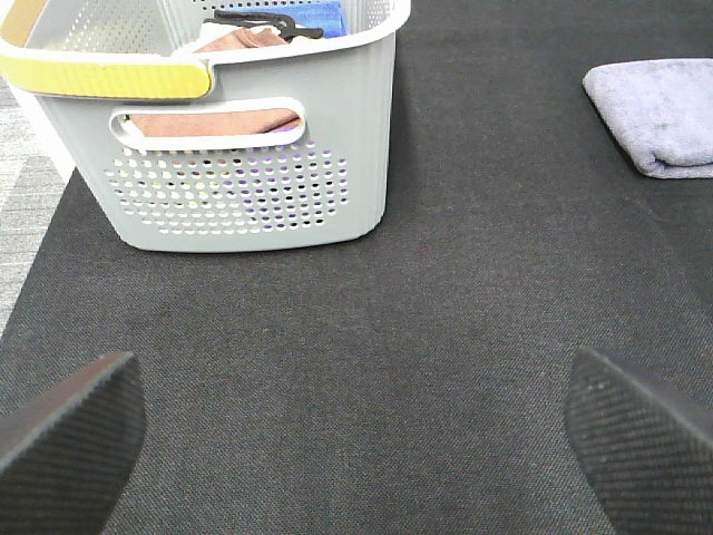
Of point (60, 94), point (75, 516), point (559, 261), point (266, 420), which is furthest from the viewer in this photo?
point (559, 261)

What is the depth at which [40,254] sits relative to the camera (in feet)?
1.51

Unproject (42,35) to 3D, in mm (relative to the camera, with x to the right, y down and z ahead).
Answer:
(-209, -139, 372)

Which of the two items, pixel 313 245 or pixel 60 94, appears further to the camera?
pixel 313 245

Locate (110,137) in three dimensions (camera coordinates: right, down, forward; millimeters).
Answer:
(-150, -65, 342)

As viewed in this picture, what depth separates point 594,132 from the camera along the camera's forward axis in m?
0.53

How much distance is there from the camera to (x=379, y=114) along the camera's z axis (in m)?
0.36

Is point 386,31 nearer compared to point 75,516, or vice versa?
point 75,516

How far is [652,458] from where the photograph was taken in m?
0.09

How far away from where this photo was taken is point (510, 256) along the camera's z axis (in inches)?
17.18

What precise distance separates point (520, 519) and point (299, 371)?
6.41 inches

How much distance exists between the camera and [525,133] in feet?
1.74

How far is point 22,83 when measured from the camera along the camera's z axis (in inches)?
11.99

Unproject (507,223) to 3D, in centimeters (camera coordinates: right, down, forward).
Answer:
(12.7, -1.6, 45.9)

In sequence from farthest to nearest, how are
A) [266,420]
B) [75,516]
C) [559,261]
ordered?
[559,261] → [266,420] → [75,516]

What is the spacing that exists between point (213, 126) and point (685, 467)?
0.32 meters

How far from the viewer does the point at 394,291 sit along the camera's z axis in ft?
1.37

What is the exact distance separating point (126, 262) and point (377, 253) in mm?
204

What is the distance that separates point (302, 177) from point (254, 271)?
0.323 feet

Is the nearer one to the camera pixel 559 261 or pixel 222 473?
pixel 222 473

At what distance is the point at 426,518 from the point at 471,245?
0.21 m

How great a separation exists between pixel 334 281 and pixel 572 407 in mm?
319

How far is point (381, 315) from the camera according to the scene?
40.5 cm
